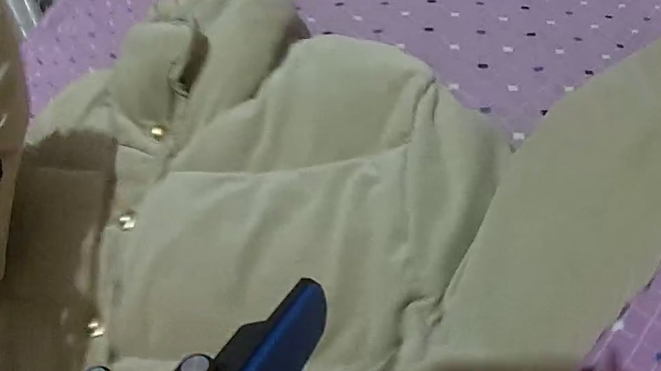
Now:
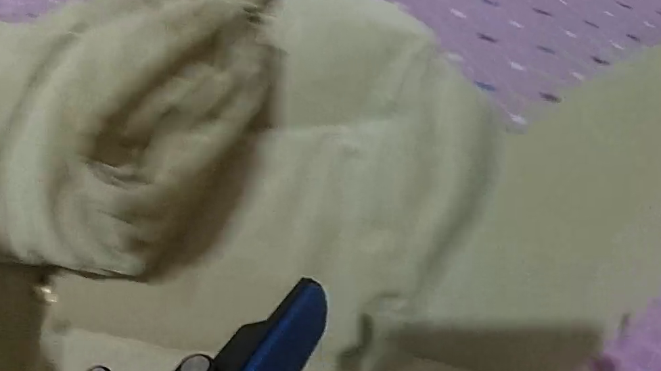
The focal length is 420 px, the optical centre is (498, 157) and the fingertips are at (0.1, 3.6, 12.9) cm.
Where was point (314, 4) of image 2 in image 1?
[325, 55]
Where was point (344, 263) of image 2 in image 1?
[374, 272]
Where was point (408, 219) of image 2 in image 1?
[427, 231]
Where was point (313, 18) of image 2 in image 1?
[325, 68]
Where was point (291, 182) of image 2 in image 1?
[320, 209]
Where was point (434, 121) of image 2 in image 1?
[441, 145]
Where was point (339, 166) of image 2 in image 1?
[361, 192]
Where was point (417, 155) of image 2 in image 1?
[429, 176]
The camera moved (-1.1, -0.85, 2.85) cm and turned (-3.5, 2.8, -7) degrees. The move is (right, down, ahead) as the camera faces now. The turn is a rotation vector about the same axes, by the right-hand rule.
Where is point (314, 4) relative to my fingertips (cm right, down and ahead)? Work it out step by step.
In image 1: (325, 55)
Lens distortion: too large to triangulate
Depth ~ 24.3 cm
Right of the camera ~ -12.0 cm
Down from the camera ~ -10.0 cm
Offset = (right, down, depth) - fingertips = (-12.0, -10.0, 24.3) - (0.1, 3.6, 12.9) = (-12.1, -13.6, 11.4) cm
Between the fingers? no
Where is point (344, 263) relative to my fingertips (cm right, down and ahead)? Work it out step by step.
In image 1: (374, 272)
Lens distortion: noticeable, but triangulation still works here
Without the rotation = (374, 272) rotated by (3.5, -2.8, 7) degrees = (342, 229)
Parallax in y = 229 - 263 = -34 px
Pixels from centre = 229 - 157 = 72 px
Depth = (focal length * move down - pixels from centre * move ahead) / parallax = (420 * (-0.85) - 72 * 2.85) / (-34) = (-357 - 205.2) / (-34) = -562.2 / (-34) = 16.5 cm
Right of the camera ~ -6.5 cm
Down from the camera ~ 4.5 cm
Offset = (right, down, depth) - fingertips = (-6.5, 4.5, 16.5) - (0.1, 3.6, 12.9) = (-6.6, 0.9, 3.6) cm
Between the fingers? no
